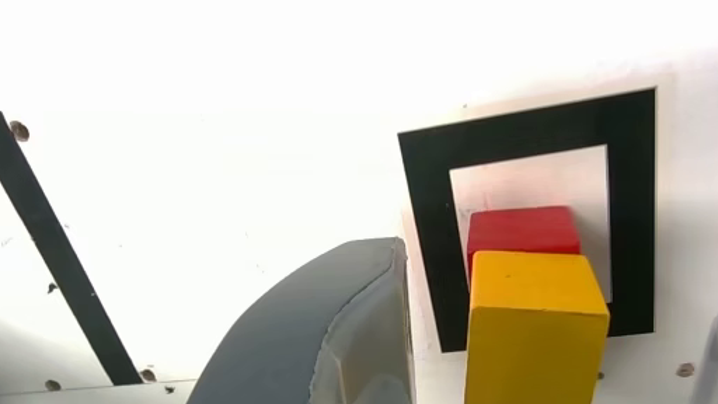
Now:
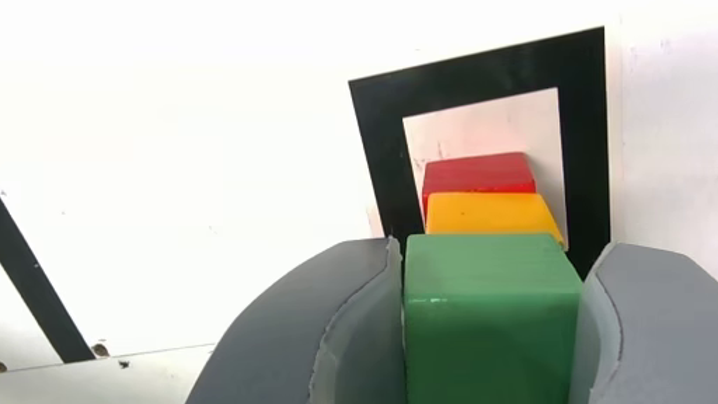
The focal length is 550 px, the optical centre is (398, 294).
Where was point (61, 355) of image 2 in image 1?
[111, 378]
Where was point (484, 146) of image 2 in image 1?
[529, 199]
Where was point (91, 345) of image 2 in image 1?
[140, 370]
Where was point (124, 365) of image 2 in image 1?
[169, 390]
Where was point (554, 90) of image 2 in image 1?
[603, 147]
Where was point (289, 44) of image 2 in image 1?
[342, 97]
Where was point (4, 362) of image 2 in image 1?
[59, 381]
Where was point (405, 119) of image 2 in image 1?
[452, 171]
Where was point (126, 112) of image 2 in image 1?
[184, 156]
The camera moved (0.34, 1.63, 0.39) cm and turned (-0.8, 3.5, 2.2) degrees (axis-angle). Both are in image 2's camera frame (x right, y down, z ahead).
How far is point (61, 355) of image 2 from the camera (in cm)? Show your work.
In image 1: (111, 378)
Lens distortion: small
With the camera's turn undone = (111, 378) rotated by (0.8, -3.5, -2.2) degrees = (71, 385)
Disparity in y = 385 − 355 = 30 px
Pixels from centre = 385 − 294 = 91 px
Depth = (focal length × move down − pixels from centre × move ahead) / disparity = (550 × 1.63 − 91 × 0.39) / 30 = (896.5 − 35.49) / 30 = 861.01 / 30 = 28.7 cm
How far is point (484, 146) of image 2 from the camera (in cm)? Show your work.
In image 1: (529, 199)
Lens distortion: small
With the camera's turn undone = (529, 199) rotated by (0.8, -3.5, -2.2) degrees = (490, 188)
Disparity in y = 188 − 146 = 42 px
Pixels from centre = 188 − 294 = -106 px
Depth = (focal length × move down − pixels from centre × move ahead) / disparity = (550 × 1.63 − (-106) × 0.39) / 42 = (896.5 − (-41.34)) / 42 = 937.84 / 42 = 22.3 cm
